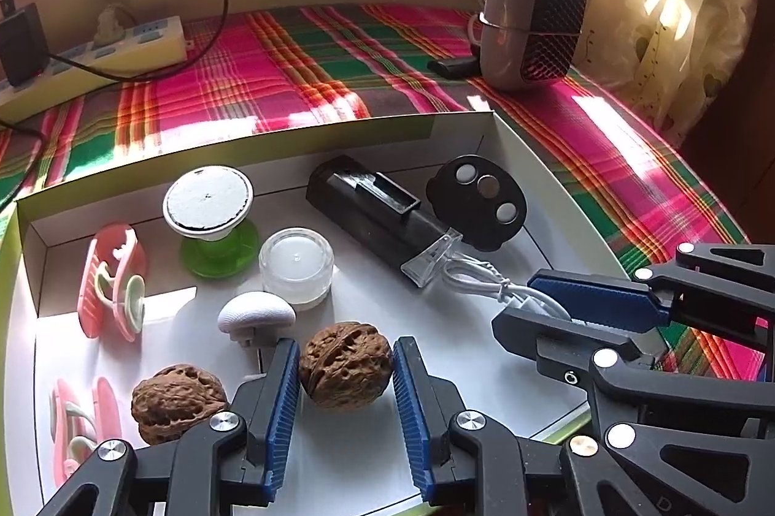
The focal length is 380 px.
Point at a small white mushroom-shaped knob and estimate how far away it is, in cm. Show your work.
Position in the image: (251, 318)
Edges: (231, 299), (276, 333)
Size in pixels = √((276 - 231)² + (333 - 299)²) = 56 px
Physical size ≈ 1.8 cm
Distance = focal length · physical size / size in pixels = 380 · 1.8 / 56 = 12.2 cm
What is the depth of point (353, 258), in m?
0.158
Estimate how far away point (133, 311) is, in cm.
12.4
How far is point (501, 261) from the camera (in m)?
0.164
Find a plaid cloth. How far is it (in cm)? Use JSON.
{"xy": [302, 67], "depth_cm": 27.1}
